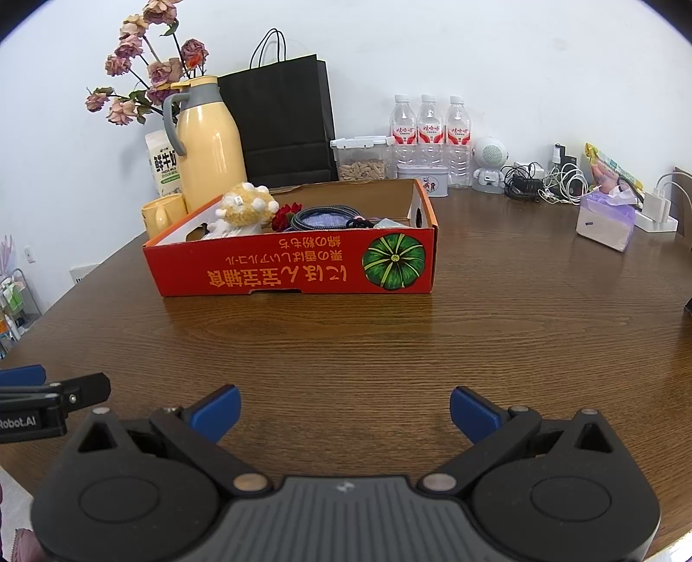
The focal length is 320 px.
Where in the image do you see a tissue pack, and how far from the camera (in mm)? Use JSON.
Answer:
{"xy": [606, 221], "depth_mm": 382}

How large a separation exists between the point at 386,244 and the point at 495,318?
12.2 cm

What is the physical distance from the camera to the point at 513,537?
0.038m

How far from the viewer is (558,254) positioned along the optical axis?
37.9 cm

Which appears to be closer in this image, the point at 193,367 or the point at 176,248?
the point at 193,367

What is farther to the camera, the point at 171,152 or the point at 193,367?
the point at 171,152

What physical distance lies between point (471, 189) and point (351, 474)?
2.330 feet

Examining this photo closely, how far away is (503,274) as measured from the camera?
1.121 feet

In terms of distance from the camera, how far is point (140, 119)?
1.758 ft

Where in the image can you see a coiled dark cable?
(325, 219)

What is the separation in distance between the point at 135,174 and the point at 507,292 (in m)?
1.049

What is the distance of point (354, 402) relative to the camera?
0.213 m

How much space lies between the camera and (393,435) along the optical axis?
0.188 metres

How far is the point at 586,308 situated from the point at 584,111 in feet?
2.258

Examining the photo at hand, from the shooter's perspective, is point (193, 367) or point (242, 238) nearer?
point (193, 367)

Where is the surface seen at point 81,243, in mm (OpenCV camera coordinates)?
(-1076, -277, 952)

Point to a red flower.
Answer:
[283,216]

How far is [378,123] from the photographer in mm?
670

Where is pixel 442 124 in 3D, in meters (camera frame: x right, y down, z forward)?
(0.219, -0.430, 0.624)

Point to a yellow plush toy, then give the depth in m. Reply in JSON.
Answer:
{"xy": [245, 208], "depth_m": 0.372}

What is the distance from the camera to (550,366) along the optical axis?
0.715 feet

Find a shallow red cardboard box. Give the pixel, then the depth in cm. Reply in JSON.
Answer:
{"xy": [294, 268], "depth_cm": 31.4}
